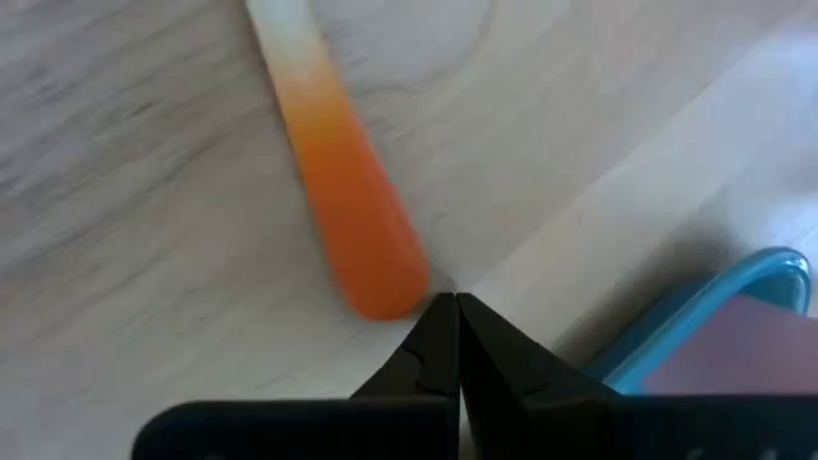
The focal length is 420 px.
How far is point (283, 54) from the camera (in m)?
0.066
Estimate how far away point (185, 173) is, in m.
0.066
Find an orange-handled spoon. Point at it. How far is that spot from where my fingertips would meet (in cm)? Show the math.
Where the fingertips would meet: at (450, 306), depth ≈ 11.0 cm
Orange-handled spoon: at (376, 256), depth ≈ 8.9 cm
Forward = object depth - fingertip depth = 8.9 - 11.0 = -2.1 cm
Right of the fingertips ≈ -1.8 cm
Down from the fingertips ≈ -1.4 cm
Straight-line distance = √(forward² + right² + down²) = √((-2.1)² + (-1.8)² + (-1.4)²) = 3.1 cm
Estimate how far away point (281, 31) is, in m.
0.065
